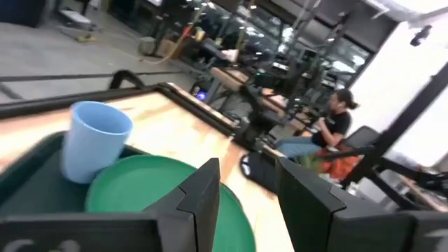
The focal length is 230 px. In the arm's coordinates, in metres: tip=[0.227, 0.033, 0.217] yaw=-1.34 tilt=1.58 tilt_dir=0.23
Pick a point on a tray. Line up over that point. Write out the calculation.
Tray: at (38, 192)
Where the gripper would land: below the image
Gap right in the image ~ -0.154 m
Gap up in the image ~ 0.146 m
Image right, in the arm's axes = (cos(yaw), sin(yaw)) = (cos(-1.34), sin(-1.34)) = (0.229, -0.973)
Image up, in the arm's axes = (-sin(yaw), cos(yaw)) = (0.973, 0.229)
Move = gap right * image right + gap up * image up = -0.154 * (0.229, -0.973) + 0.146 * (0.973, 0.229) = (0.107, 0.183) m
Target = tip + move = (0.227, 0.033) + (0.107, 0.183) = (0.334, 0.216) m
Length of the move = sqrt(0.107**2 + 0.183**2) = 0.212 m
Already lined up (within 0.02 m)? 0.212 >= 0.02, so no
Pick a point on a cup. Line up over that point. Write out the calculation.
Cup: at (96, 136)
Where the gripper would land: below the image
Gap right in the image ~ -0.124 m
Gap up in the image ~ 0.169 m
Image right, in the arm's axes = (cos(yaw), sin(yaw)) = (cos(-1.34), sin(-1.34)) = (0.229, -0.973)
Image up, in the arm's axes = (-sin(yaw), cos(yaw)) = (0.973, 0.229)
Move = gap right * image right + gap up * image up = -0.124 * (0.229, -0.973) + 0.169 * (0.973, 0.229) = (0.136, 0.159) m
Target = tip + move = (0.227, 0.033) + (0.136, 0.159) = (0.363, 0.192) m
Length of the move = sqrt(0.136**2 + 0.159**2) = 0.209 m
Already lined up (within 0.02 m)? 0.209 >= 0.02, so no
